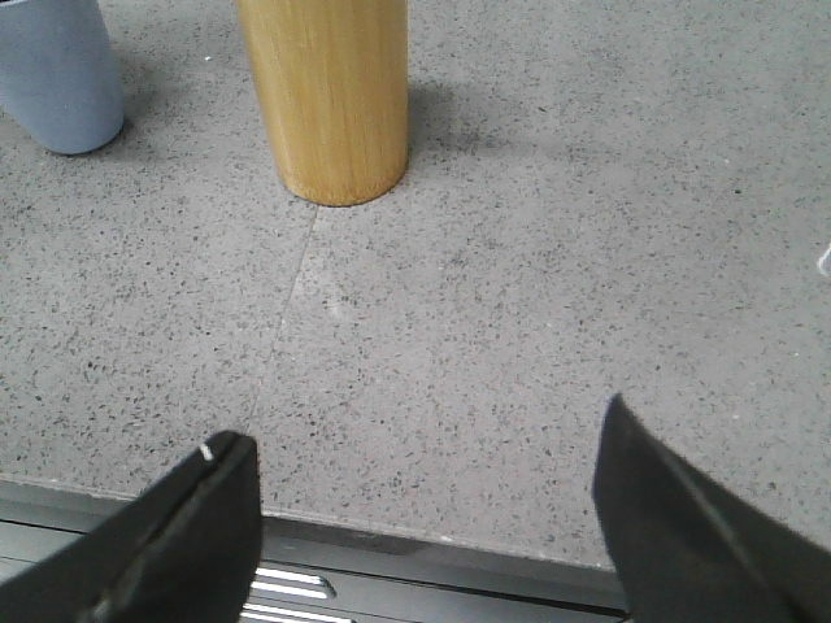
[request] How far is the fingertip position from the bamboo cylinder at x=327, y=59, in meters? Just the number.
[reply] 0.224
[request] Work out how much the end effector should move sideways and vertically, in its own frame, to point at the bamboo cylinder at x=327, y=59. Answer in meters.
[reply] 0.042 left, 0.070 up
